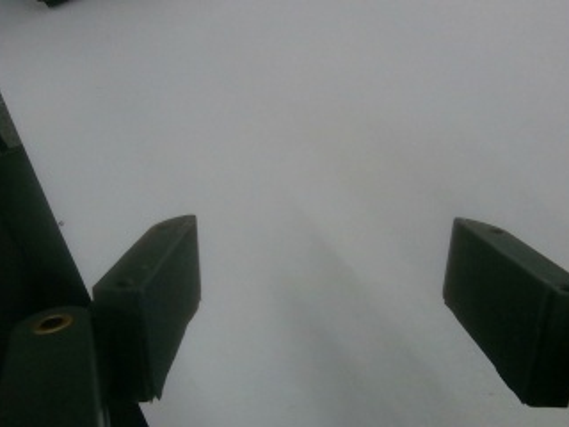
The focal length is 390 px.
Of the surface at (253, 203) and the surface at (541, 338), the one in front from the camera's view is the surface at (541, 338).
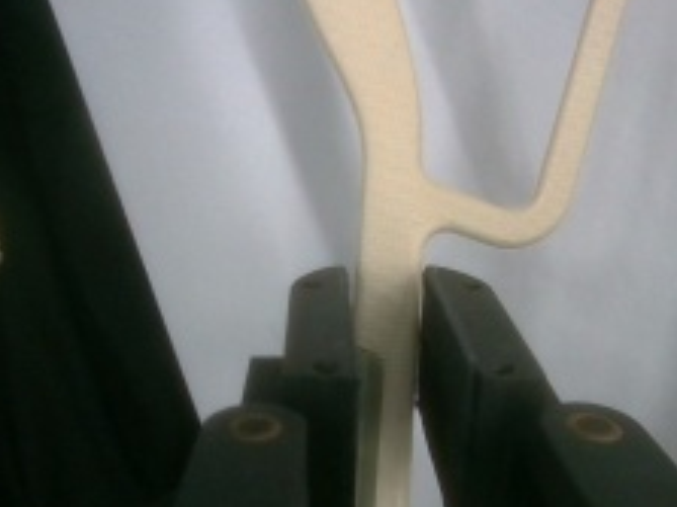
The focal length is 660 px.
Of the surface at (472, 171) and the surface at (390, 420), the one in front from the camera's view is the surface at (390, 420).
